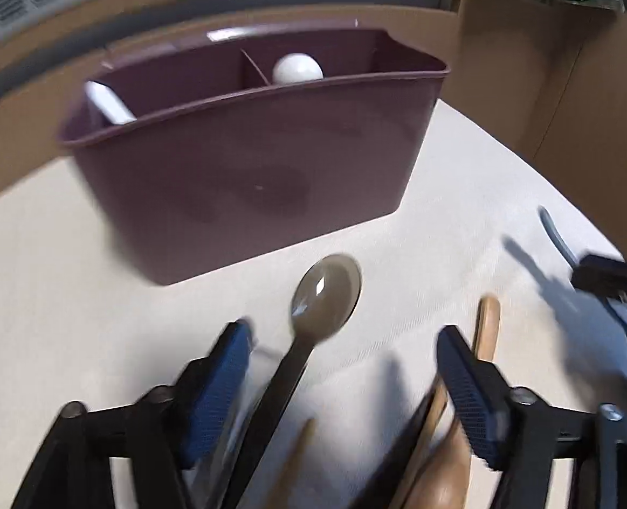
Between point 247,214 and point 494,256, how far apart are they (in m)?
0.159

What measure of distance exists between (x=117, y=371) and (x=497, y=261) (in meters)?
0.238

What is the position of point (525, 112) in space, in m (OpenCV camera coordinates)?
(0.508, -0.343, 0.629)

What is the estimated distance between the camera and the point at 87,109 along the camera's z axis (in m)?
0.121

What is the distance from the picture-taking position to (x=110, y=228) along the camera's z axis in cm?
20.3

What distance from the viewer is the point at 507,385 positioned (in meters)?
0.073

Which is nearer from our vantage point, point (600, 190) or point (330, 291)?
point (330, 291)

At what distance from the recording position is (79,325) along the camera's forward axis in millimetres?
159

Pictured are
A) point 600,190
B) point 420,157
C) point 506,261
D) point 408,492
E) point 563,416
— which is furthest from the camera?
point 600,190

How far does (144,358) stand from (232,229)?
0.276 feet

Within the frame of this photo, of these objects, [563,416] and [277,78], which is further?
[277,78]

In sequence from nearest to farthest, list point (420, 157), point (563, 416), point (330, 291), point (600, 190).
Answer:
point (563, 416) → point (330, 291) → point (420, 157) → point (600, 190)

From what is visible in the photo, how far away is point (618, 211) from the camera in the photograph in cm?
53.5

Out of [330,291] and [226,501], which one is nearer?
[226,501]

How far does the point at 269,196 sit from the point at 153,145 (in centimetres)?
6.4

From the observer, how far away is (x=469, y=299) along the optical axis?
0.179 meters

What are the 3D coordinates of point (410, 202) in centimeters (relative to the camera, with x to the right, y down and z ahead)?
(6.8, -3.7, 22.6)

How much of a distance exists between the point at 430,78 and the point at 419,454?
0.176 m

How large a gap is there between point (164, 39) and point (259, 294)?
0.244 metres

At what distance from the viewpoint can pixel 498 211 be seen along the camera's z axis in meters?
0.224

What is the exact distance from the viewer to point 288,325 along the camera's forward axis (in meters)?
0.169

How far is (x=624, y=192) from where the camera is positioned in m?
0.501

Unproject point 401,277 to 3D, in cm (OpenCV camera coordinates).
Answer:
(5.1, 1.3, 18.8)
